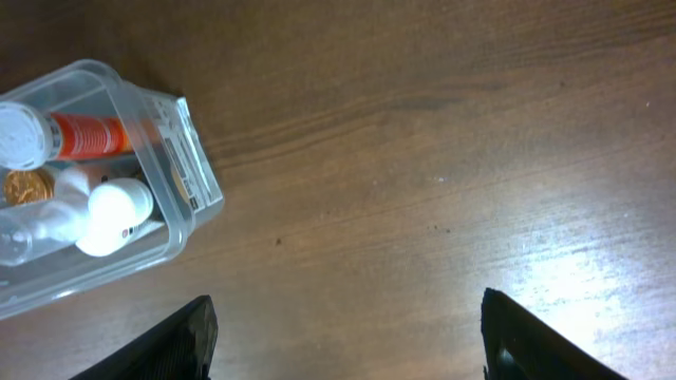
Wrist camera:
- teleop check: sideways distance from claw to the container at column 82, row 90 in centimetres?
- Left by 16.4 cm
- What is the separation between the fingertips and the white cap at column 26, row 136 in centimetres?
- ~18.4 cm
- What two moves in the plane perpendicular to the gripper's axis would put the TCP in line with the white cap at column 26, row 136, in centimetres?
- Left by 15.7 cm, then up by 2.4 cm
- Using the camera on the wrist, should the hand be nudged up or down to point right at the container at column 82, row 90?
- Up
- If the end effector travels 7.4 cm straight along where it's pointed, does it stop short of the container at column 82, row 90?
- Yes
